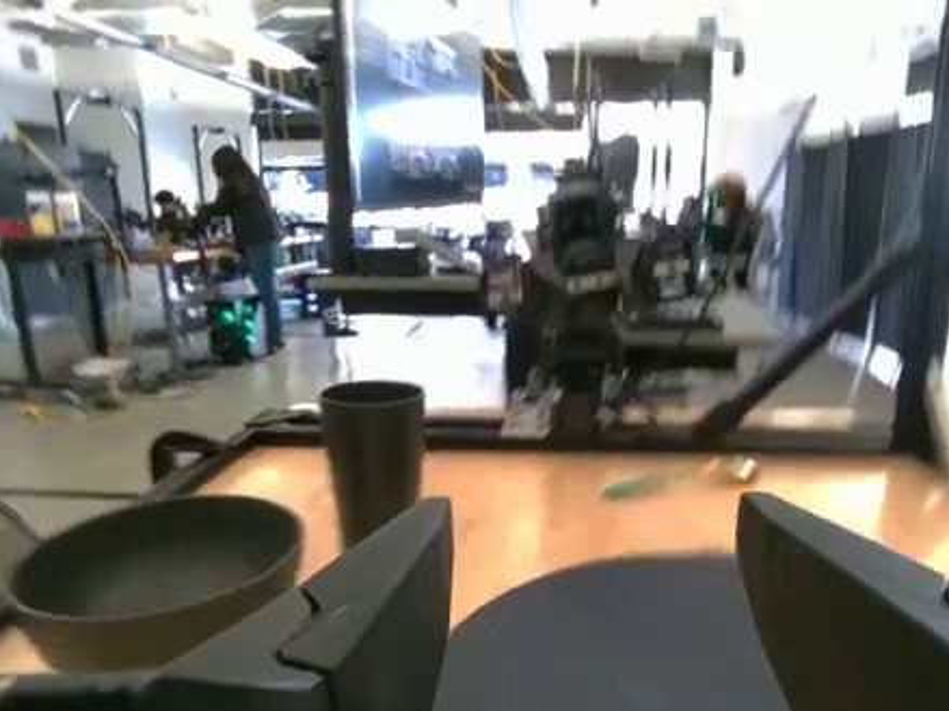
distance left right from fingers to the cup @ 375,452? Left 11.6 centimeters.
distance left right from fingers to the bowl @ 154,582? Left 24.4 centimeters.
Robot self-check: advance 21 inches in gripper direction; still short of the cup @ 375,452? No.
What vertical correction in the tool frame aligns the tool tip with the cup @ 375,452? Down 14.8 centimeters.
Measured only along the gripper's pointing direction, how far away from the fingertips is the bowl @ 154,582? Around 27.5 centimeters.
